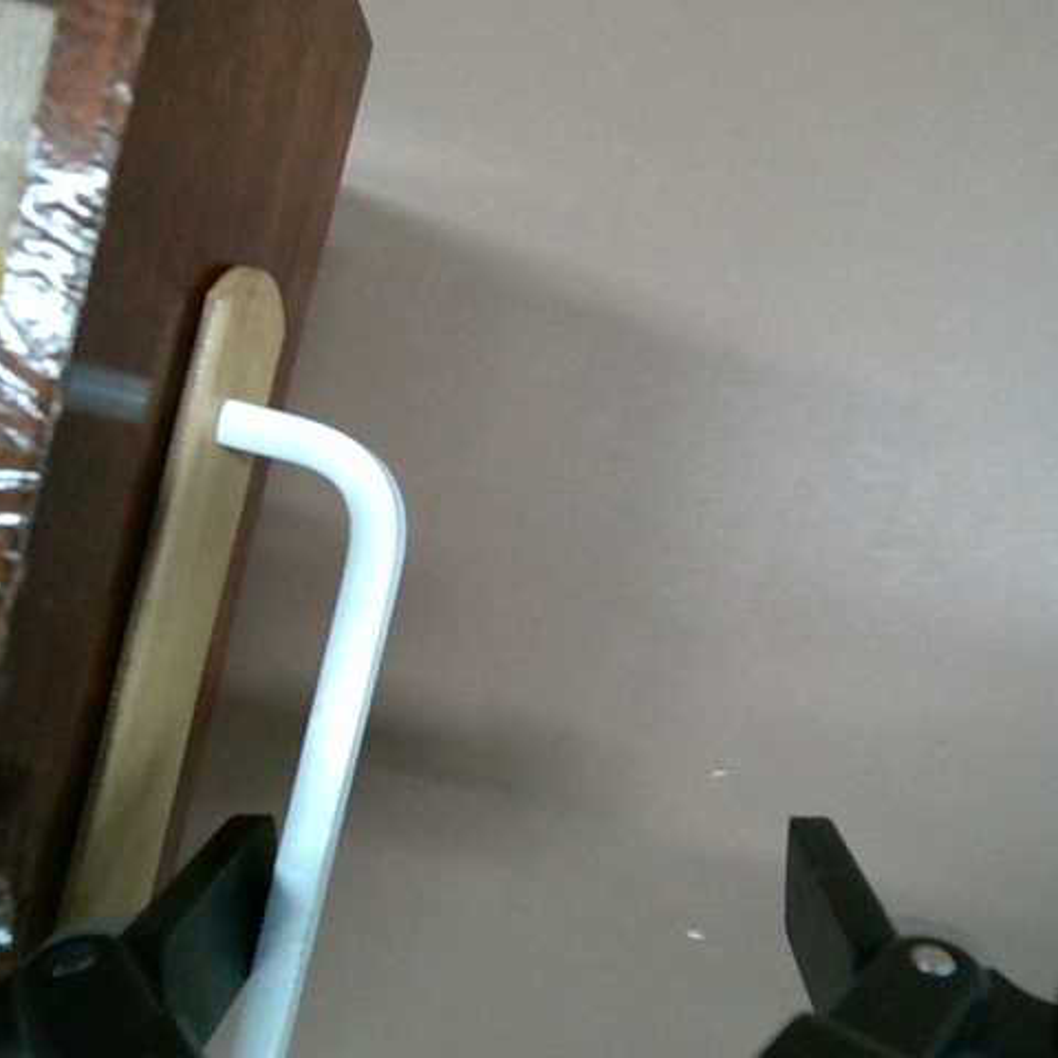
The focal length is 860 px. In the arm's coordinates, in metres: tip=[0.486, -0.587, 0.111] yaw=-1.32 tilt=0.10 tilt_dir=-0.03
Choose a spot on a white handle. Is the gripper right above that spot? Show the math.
White handle: pixel (252, 428)
Going straight down, the gripper lands at: (548, 729)
Error right in the image ≈ -0.043 m
Error up in the image ≈ 0.080 m
Image right, in the arm's axes = (cos(yaw), sin(yaw)) = (cos(-1.32), sin(-1.32)) = (0.248, -0.969)
Image up, in the arm's axes = (-sin(yaw), cos(yaw)) = (0.969, 0.248)
Move = error right × image right + error up × image up = -0.043 × (0.248, -0.969) + 0.080 × (0.969, 0.248) = (0.067, 0.062) m
Target = tip + move = (0.486, -0.587) + (0.067, 0.062) = (0.553, -0.525) m
Distance to move = √(0.067² + 0.062²) = 0.091 m
Lined up (within 0.02 m)? 0.091 ≥ 0.02, so no
